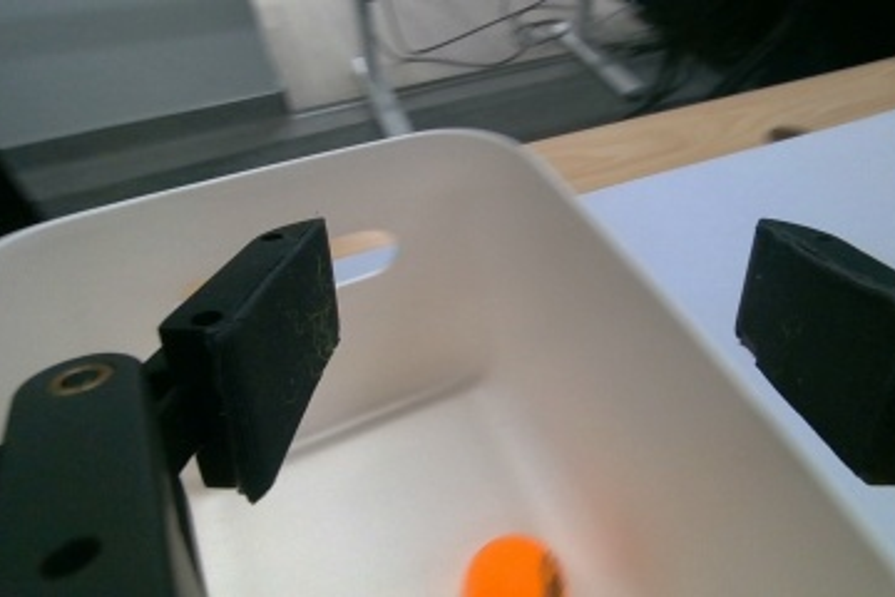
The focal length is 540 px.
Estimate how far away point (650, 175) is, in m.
0.43
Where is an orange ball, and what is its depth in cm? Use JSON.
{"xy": [513, 570], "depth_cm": 21.8}
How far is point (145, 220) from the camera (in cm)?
17.1
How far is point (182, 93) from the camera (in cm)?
155.7
